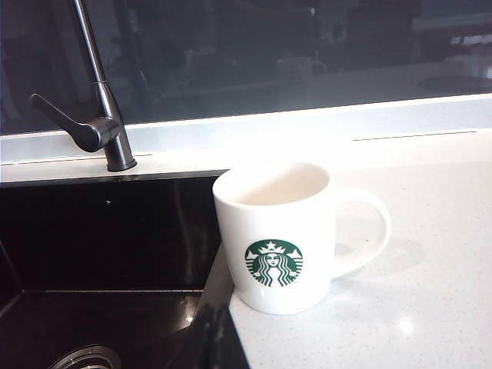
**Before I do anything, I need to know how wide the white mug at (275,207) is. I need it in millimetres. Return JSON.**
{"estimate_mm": 120}

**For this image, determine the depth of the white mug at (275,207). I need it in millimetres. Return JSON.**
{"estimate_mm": 212}

